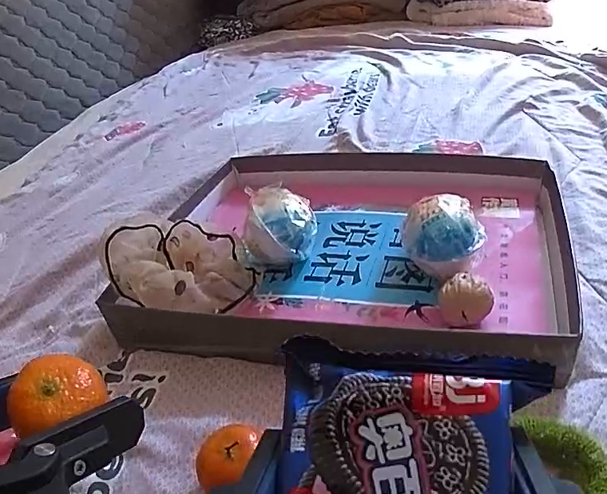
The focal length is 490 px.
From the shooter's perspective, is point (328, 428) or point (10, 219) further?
point (10, 219)

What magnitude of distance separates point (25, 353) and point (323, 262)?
0.802 ft

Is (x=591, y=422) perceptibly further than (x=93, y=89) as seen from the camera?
No

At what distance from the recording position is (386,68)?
0.736 metres

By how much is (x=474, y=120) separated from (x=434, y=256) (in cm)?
32.5

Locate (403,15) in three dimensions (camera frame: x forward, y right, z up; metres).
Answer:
(1.217, 0.244, 0.639)

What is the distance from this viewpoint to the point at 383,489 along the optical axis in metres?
0.091

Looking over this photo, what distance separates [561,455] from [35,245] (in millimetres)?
511

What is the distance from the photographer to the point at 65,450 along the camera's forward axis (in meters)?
0.125

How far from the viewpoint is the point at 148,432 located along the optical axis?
0.252 metres

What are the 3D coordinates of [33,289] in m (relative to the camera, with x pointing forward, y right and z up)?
(0.396, -0.247, -0.029)

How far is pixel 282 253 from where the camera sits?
0.327 m

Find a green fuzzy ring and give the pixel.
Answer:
(577, 460)

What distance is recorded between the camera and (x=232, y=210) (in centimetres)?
45.0

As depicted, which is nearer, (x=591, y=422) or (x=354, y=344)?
(x=591, y=422)

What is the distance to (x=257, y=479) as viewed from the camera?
0.092 m

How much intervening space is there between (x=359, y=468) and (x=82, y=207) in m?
0.516

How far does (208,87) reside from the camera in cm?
81.6

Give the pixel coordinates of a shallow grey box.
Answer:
(565, 268)
